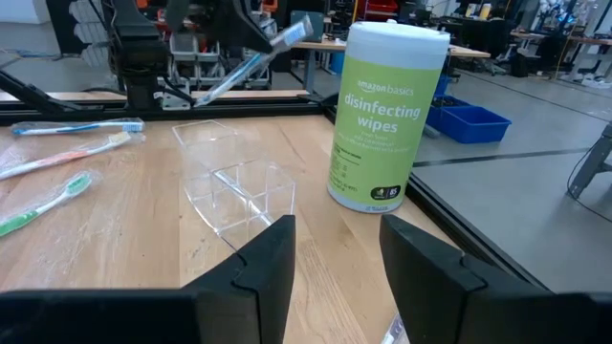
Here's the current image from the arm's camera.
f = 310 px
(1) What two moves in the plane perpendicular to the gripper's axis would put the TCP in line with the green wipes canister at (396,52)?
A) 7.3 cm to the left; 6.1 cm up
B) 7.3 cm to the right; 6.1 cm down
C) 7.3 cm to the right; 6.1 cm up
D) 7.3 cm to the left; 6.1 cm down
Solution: C)
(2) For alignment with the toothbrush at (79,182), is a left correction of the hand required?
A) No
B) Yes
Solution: B)
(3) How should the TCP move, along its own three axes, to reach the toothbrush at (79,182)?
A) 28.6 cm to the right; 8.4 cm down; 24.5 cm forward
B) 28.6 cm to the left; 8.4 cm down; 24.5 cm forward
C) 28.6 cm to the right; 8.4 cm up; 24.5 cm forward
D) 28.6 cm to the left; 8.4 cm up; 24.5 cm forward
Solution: B)
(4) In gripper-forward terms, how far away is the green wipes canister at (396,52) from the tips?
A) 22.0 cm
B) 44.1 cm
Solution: A)
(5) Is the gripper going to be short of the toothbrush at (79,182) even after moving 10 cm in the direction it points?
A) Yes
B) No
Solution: A)
